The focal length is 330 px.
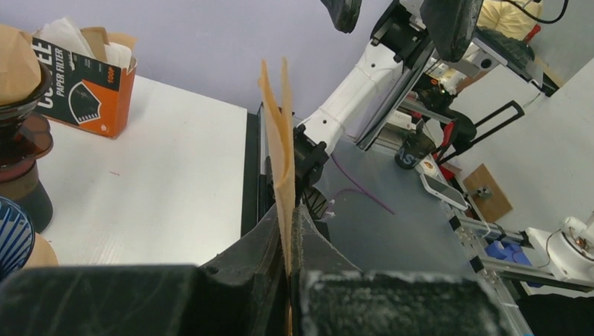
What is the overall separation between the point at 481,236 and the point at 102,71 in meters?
0.90

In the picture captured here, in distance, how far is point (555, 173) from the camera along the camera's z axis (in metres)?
2.05

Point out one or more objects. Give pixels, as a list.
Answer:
- filter (278,139)

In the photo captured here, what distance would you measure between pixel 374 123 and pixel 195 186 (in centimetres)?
50.7

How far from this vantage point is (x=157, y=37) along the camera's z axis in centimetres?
71.9

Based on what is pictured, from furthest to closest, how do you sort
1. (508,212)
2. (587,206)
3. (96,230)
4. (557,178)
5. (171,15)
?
(508,212) → (557,178) → (587,206) → (171,15) → (96,230)

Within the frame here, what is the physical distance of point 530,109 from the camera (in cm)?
232.7

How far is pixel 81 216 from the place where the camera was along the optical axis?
45.0cm

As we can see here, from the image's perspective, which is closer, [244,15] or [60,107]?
[60,107]

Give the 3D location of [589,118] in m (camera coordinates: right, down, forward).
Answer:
(1.815, -0.306, 1.964)

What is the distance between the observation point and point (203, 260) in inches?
18.83

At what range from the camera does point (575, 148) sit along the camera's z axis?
6.519ft

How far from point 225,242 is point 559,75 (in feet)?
9.08

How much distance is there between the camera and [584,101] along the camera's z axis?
2.01m

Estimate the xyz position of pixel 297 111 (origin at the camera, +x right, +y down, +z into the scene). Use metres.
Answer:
(0.002, -0.153, 0.877)

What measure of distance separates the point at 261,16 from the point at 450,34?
634 millimetres

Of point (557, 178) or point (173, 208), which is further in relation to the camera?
point (557, 178)

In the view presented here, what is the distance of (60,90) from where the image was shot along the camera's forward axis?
0.51 metres
